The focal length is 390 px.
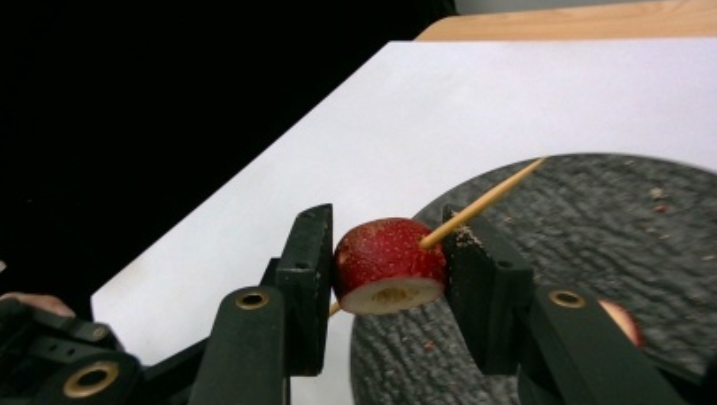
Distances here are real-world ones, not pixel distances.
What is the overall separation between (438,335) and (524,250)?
0.068 metres

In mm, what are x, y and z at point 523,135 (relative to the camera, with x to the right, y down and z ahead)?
(127, -52, 295)

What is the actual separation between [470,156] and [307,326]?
0.858 ft

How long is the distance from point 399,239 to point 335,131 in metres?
0.370

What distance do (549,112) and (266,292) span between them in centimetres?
29.6

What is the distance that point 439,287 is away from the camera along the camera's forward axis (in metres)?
0.091

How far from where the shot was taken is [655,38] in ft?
1.051

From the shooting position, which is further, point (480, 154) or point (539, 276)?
point (480, 154)

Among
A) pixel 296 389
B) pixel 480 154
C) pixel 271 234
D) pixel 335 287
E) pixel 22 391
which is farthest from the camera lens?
pixel 271 234

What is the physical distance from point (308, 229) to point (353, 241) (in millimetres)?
11

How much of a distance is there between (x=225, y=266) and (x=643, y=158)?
1.097 ft

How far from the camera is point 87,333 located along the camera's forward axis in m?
0.203

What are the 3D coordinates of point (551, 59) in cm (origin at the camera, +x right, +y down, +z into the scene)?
(17.3, -12.9, 34.3)

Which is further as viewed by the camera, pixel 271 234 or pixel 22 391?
pixel 271 234

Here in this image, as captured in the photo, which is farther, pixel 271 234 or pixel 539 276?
pixel 271 234

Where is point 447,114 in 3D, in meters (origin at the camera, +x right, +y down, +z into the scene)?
(0.084, -0.084, 0.364)

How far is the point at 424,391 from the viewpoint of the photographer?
0.617 ft

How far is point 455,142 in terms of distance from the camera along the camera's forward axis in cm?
32.9

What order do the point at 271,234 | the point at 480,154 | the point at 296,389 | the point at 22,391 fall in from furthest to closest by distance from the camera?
1. the point at 271,234
2. the point at 480,154
3. the point at 296,389
4. the point at 22,391

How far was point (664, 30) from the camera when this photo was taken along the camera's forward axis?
0.321m

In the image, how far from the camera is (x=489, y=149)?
30.4 centimetres

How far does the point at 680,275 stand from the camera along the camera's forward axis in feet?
0.553

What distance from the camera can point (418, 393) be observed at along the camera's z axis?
0.188m
